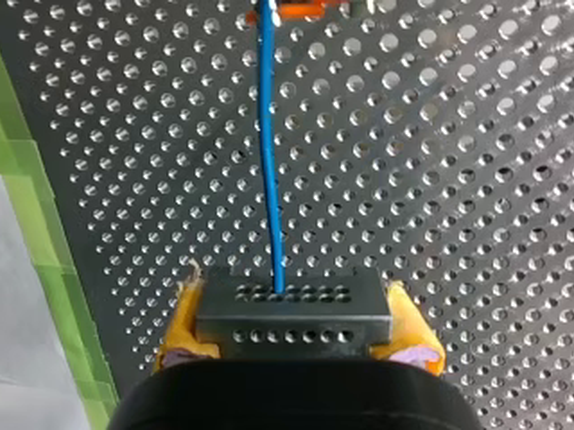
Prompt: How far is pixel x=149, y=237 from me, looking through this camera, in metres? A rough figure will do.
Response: I'd say 0.40 m.

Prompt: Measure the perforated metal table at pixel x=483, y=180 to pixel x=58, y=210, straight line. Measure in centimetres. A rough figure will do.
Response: Best guess: 30 cm.

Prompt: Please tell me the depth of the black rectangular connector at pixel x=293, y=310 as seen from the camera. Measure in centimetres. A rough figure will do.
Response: 11 cm from the camera.

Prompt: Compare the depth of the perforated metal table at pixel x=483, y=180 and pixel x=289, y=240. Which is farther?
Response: It would be pixel x=289, y=240.

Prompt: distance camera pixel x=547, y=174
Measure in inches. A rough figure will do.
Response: About 12 in from the camera.

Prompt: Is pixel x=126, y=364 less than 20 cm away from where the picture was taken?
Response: nope

